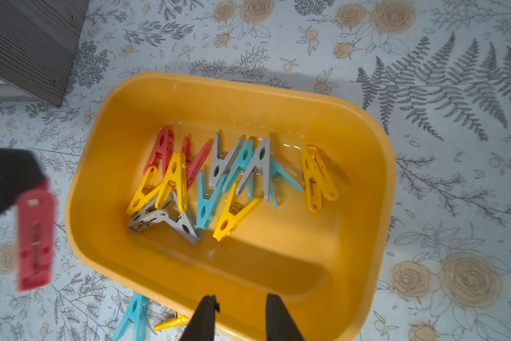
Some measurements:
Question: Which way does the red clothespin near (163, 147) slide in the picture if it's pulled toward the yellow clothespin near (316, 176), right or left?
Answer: right

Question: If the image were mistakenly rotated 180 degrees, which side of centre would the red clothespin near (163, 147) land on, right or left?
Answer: right

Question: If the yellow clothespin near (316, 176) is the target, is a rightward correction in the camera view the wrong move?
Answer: no

